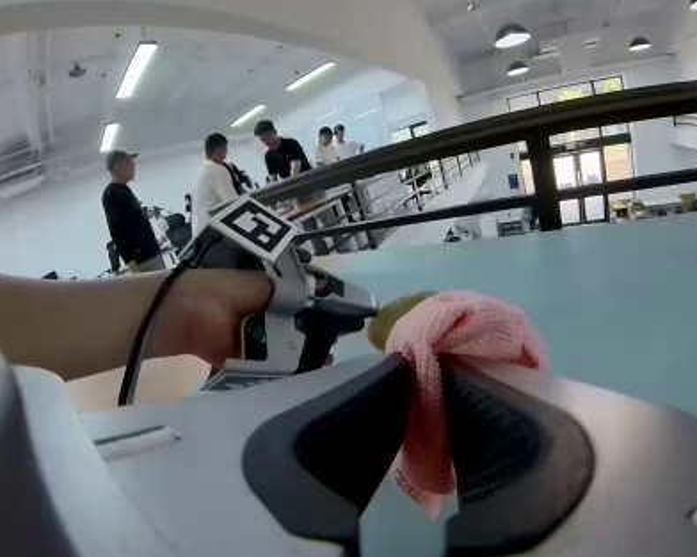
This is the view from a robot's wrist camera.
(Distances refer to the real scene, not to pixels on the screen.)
Operator: Distance of the spot at (482, 134) relative to the spot at (488, 253)?
Robot: Approx. 0.322 m.
Operator: Tell me the distance between the camera and the spot at (488, 253).
Robot: Approx. 0.512 m.
Operator: Say the depth of the spot at (281, 267).
Robot: Approx. 0.226 m.
Operator: what is distance of the spot at (482, 134) to the camera
Robot: Approx. 0.556 m.
